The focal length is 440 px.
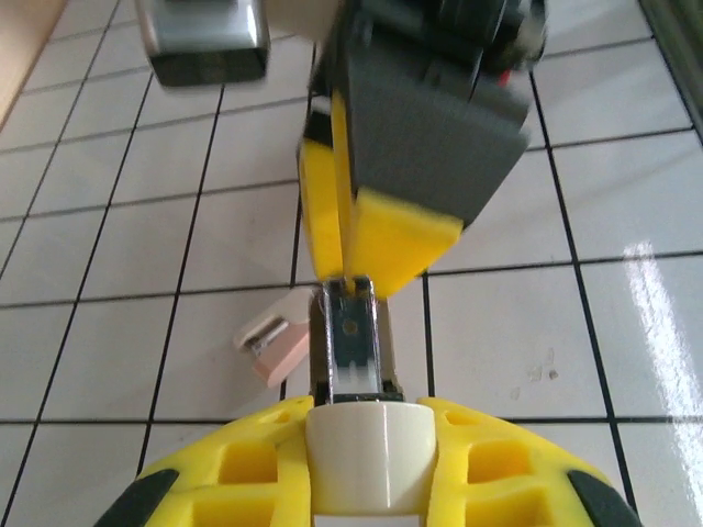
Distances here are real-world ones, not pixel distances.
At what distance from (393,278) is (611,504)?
0.290 ft

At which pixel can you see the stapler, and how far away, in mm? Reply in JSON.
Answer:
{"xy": [355, 440], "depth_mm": 62}

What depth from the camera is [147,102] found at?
0.482 meters

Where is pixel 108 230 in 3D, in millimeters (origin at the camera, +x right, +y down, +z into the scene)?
(-227, -34, 407)

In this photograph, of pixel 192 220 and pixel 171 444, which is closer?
pixel 171 444

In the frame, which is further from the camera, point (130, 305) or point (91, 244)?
point (91, 244)

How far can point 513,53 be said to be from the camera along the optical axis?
137 millimetres

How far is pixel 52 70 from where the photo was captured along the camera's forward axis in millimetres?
561

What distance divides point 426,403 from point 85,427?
33.0 centimetres

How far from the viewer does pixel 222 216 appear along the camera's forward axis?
1.248 ft

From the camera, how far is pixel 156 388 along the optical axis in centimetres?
32.1

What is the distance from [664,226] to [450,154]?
0.244 metres

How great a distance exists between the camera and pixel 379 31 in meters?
0.123

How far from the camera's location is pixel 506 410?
10.21 inches

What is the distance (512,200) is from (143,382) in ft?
1.010

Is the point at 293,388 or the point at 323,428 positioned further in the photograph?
the point at 293,388

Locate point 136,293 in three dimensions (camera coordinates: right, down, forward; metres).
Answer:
(-0.180, 0.023, 0.365)

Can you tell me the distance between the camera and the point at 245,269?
350 millimetres
